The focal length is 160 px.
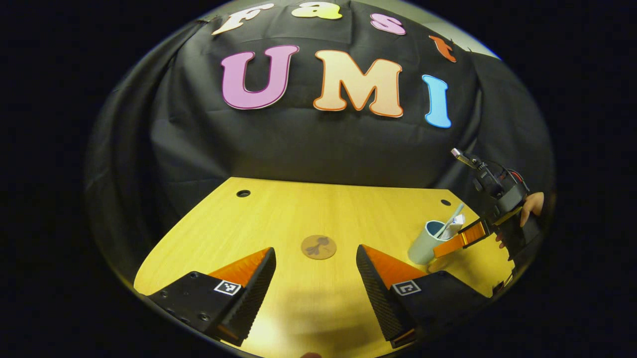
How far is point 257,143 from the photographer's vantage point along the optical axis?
0.56 meters

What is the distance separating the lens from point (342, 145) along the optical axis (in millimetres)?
575

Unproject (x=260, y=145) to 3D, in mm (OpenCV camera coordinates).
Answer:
(-213, -160, 559)

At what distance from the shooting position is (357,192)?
1.980 feet

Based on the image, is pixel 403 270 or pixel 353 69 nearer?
pixel 403 270

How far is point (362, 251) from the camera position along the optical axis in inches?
5.11

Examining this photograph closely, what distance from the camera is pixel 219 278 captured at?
0.07 m

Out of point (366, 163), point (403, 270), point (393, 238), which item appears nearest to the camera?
point (403, 270)

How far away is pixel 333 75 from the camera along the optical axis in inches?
16.84

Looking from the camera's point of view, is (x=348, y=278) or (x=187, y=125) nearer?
(x=348, y=278)

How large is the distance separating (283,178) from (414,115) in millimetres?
620

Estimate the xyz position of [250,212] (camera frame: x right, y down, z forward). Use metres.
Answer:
(-0.202, 0.103, 0.446)

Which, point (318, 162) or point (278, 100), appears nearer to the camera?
point (278, 100)

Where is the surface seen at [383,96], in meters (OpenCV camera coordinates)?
(0.248, -0.362, 0.467)

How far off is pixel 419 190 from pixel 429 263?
1.559 ft

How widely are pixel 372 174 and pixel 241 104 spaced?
1.991 feet

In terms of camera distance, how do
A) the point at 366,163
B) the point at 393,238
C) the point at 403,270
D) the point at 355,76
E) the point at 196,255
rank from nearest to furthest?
the point at 403,270 < the point at 196,255 < the point at 393,238 < the point at 355,76 < the point at 366,163

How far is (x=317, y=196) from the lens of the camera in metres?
0.56

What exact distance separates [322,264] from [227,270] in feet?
0.84

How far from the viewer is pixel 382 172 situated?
0.64 m

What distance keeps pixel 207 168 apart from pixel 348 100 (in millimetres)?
659

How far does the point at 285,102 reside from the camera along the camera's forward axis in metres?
0.48

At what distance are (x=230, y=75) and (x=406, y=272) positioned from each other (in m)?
0.71
